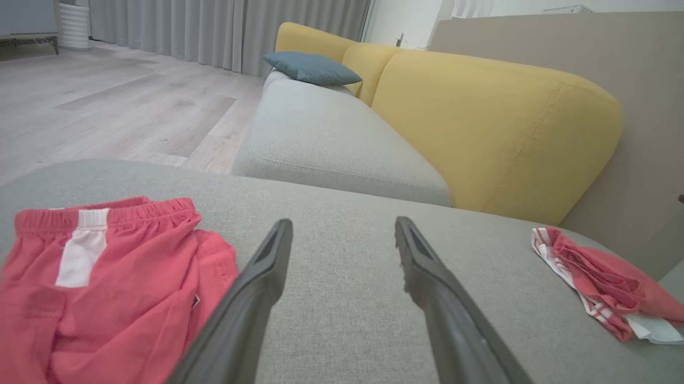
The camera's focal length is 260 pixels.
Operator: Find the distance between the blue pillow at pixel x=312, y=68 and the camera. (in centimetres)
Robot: 151.7 centimetres
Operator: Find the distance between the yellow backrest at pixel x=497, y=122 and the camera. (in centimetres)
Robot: 64.6 centimetres
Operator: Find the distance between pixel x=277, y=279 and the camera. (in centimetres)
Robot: 8.1 centimetres
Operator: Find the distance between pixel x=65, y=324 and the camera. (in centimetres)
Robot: 12.5 centimetres
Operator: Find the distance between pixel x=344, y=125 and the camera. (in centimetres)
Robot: 81.4 centimetres
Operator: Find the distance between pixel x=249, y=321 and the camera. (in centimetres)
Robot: 6.5 centimetres
